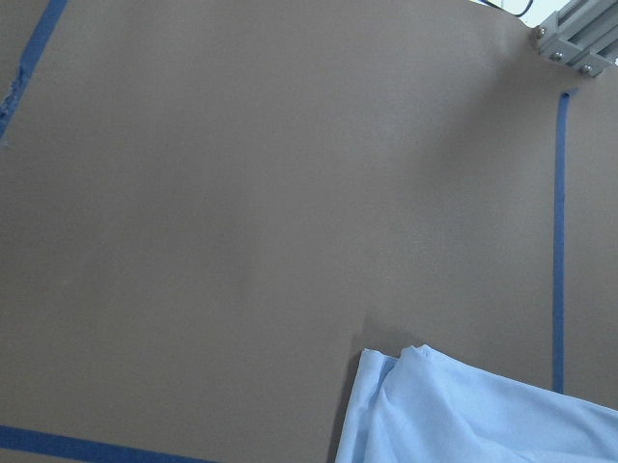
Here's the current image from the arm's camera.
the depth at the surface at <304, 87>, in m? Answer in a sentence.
The surface at <304, 87> appears at a camera distance of 0.329m.
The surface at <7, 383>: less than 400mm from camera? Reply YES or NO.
YES
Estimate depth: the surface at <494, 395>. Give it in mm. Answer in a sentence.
In camera coordinates, the surface at <494, 395> has a depth of 305mm.
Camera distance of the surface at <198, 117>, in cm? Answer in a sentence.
Measured from the camera, the surface at <198, 117> is 29.8cm away.
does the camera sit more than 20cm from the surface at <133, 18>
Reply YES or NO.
YES
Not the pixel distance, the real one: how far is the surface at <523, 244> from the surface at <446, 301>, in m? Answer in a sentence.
A straight line from the surface at <523, 244> to the surface at <446, 301> would be 0.087m long.
